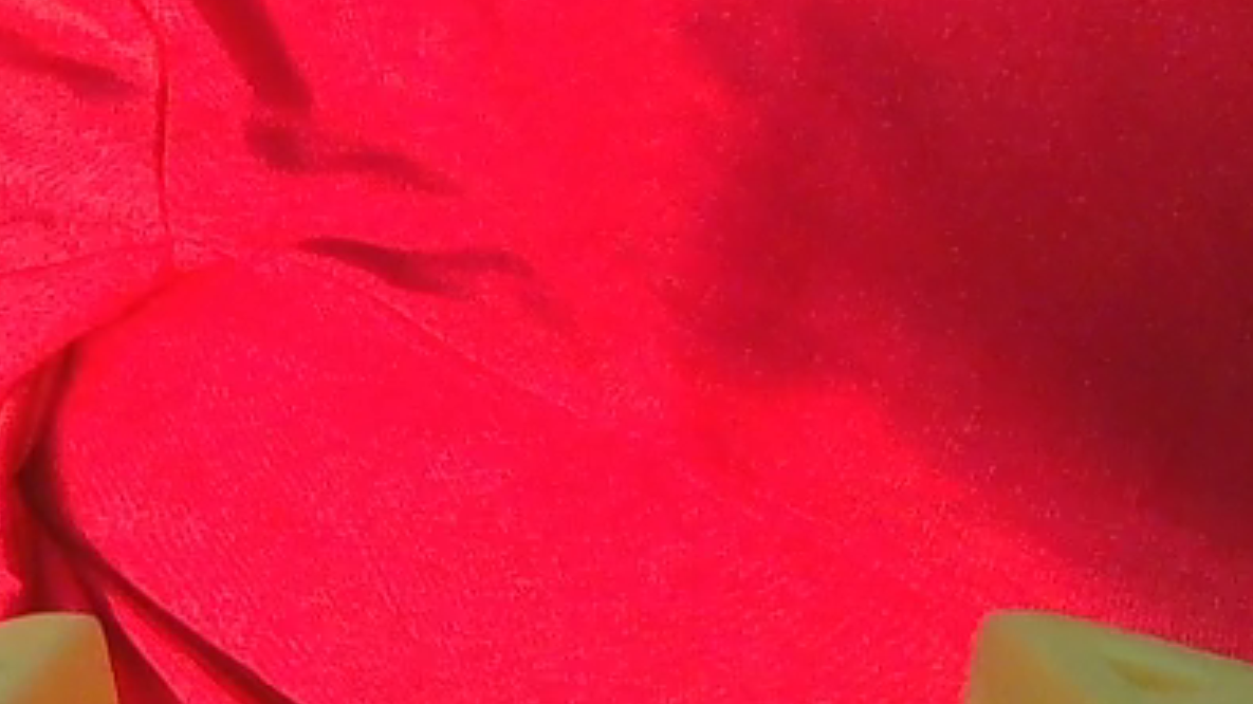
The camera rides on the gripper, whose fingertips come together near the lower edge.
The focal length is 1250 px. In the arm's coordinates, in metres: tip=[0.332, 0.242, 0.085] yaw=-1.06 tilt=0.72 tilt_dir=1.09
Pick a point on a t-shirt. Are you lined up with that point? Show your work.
T-shirt: pixel (610, 77)
Spot straight below the gripper: (775, 551)
Gap right in the image ≈ -0.020 m
Gap up in the image ≈ 0.063 m
Image right, in the arm's axes = (cos(yaw), sin(yaw)) = (cos(-1.06), sin(-1.06)) = (0.489, -0.872)
Image up, in the arm's axes = (-sin(yaw), cos(yaw)) = (0.872, 0.489)
Move = gap right × image right + gap up × image up = -0.020 × (0.489, -0.872) + 0.063 × (0.872, 0.489) = (0.045, 0.048) m
New position = tip + move = (0.332, 0.242) + (0.045, 0.048) = (0.377, 0.290) m
Length of the move = √(0.045² + 0.048²) = 0.066 m
Lined up (within 0.02 m)? 0.066 ≥ 0.02, so no
